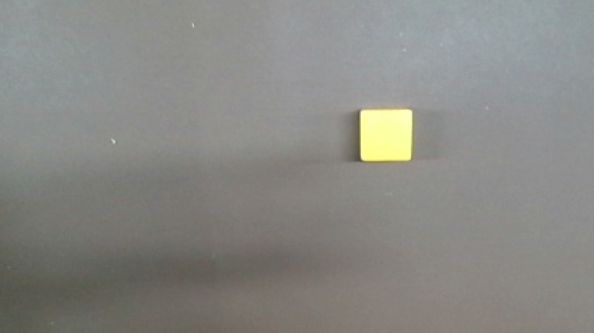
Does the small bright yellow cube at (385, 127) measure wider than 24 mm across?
Yes.
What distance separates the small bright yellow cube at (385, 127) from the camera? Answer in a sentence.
Measured from the camera, the small bright yellow cube at (385, 127) is 20.6 in away.
